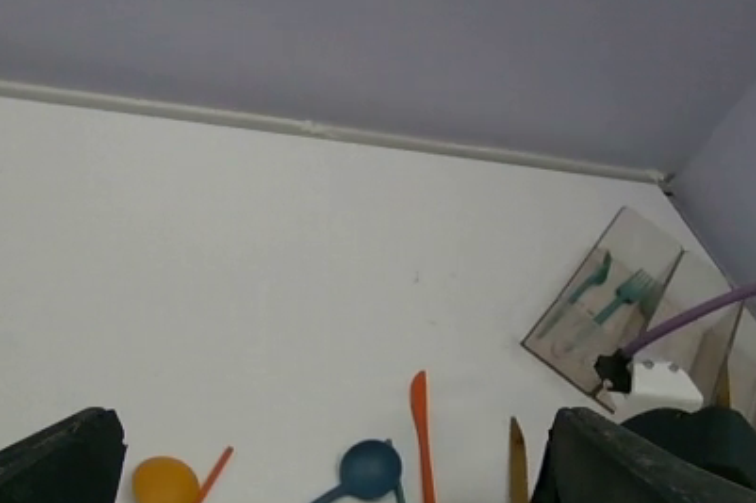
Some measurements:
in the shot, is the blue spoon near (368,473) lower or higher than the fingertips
lower

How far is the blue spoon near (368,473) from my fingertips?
about 0.368 meters

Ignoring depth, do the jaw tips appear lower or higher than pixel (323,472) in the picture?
higher

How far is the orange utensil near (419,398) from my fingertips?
about 0.440 meters

